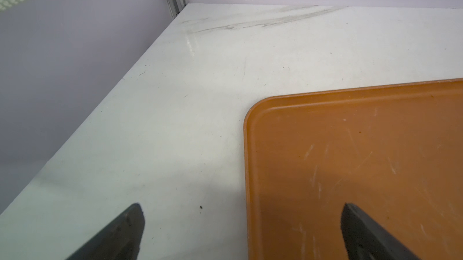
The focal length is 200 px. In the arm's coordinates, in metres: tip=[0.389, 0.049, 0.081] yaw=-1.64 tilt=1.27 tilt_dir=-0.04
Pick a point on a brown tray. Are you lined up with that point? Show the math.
Brown tray: at (394, 161)
Spot straight below the gripper: (250, 248)
Offset right in the image ≈ 0.120 m
Offset up in the image ≈ 0.052 m
Image right, in the arm's axes = (cos(yaw), sin(yaw)) = (cos(-1.64), sin(-1.64)) = (-0.069, -0.998)
Image up, in the arm's axes = (-sin(yaw), cos(yaw)) = (0.998, -0.069)
Move = offset right * image right + offset up * image up = 0.120 * (-0.069, -0.998) + 0.052 * (0.998, -0.069) = (0.044, -0.123) m
Target = tip + move = (0.389, 0.049) + (0.044, -0.123) = (0.433, -0.074) m
Distance to move = sqrt(0.044^2 + (-0.123)^2) = 0.131 m
Lined up (within 0.02 m)? 0.131 >= 0.02, so no
